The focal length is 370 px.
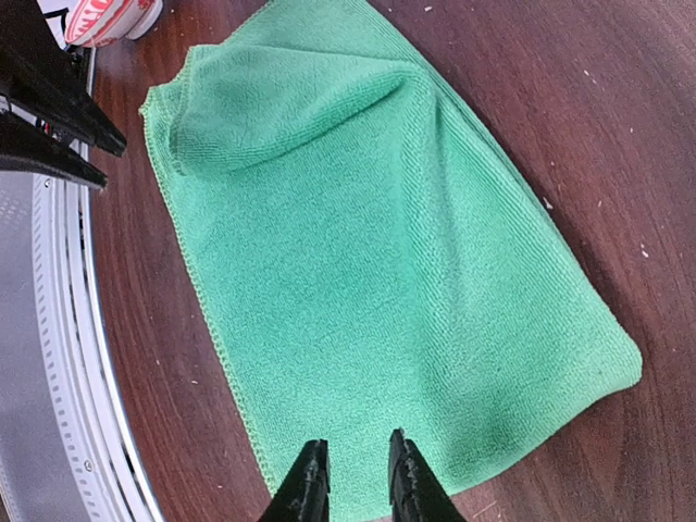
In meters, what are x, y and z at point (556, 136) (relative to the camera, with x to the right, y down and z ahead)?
(0.087, -0.053, 0.137)

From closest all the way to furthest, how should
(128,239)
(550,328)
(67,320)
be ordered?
(550,328), (128,239), (67,320)

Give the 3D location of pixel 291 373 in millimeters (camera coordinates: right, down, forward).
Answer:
(-26, 49, 151)

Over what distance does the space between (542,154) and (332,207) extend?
9.3 cm

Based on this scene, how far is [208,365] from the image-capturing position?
0.611ft

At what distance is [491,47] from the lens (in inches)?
5.91

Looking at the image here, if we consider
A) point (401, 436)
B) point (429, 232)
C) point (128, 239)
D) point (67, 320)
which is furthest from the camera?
point (67, 320)

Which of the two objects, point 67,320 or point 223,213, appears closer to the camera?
point 223,213

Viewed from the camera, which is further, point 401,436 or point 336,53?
point 336,53

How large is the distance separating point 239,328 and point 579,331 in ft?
0.454

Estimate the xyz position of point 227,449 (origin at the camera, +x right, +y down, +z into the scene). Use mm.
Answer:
(-69, 105, 177)

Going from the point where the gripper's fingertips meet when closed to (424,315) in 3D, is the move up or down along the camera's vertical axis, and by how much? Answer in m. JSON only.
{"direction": "up", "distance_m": 0.034}

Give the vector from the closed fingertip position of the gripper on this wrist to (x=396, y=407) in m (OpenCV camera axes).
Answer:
(0.015, 0.002, 0.041)

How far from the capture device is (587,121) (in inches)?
5.18

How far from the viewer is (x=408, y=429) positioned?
0.130 metres

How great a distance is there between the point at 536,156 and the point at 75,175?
0.182m

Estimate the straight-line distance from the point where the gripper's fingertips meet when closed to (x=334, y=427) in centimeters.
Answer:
5.2

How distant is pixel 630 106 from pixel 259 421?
0.723 ft

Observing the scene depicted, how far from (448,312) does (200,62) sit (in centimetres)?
18.5

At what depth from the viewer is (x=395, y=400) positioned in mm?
134

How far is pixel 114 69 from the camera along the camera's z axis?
0.893ft

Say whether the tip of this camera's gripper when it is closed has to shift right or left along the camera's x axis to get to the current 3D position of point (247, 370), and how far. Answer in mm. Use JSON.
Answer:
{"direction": "left", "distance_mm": 50}

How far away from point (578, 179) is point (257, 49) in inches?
6.78

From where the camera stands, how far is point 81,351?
0.237 m

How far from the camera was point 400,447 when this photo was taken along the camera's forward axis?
0.085 m

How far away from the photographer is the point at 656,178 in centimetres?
11.8
